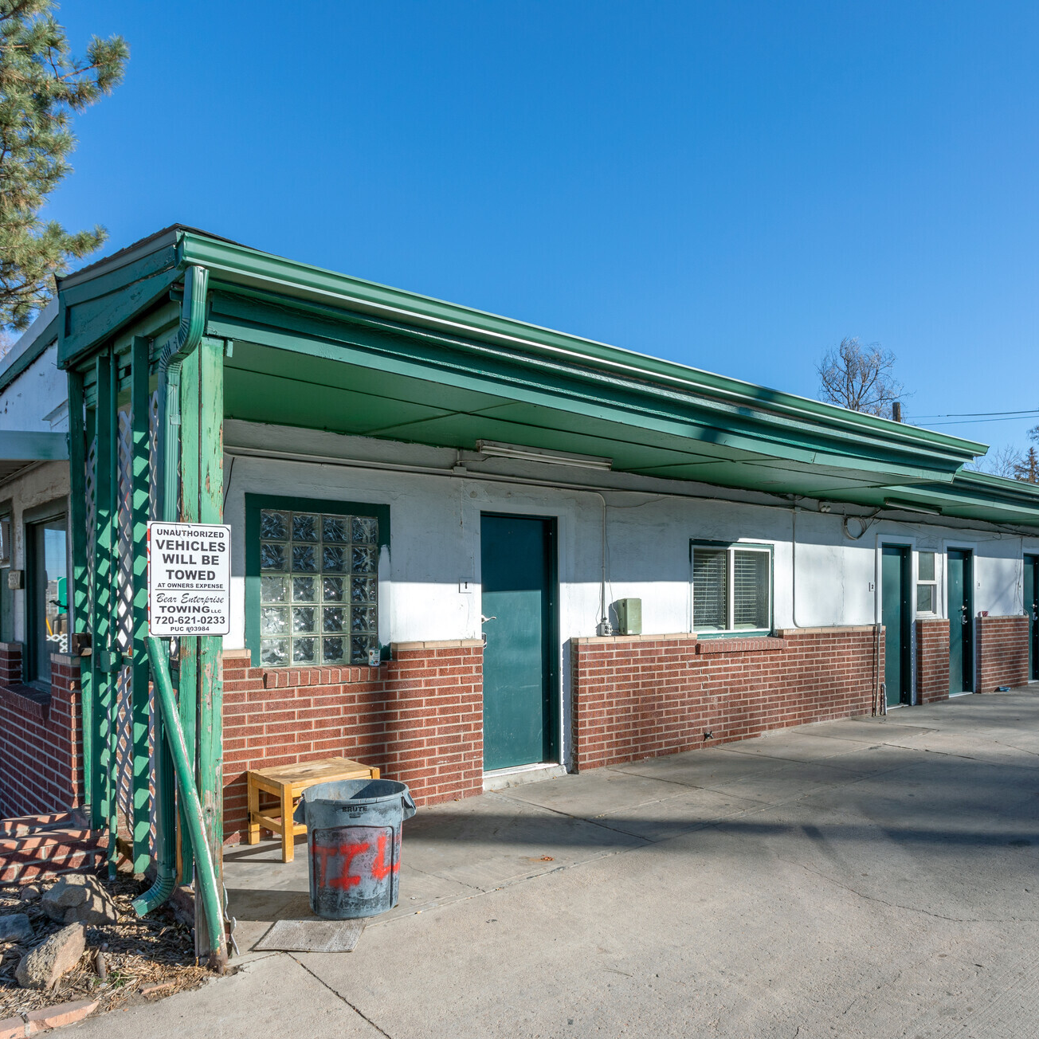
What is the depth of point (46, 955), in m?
4.062
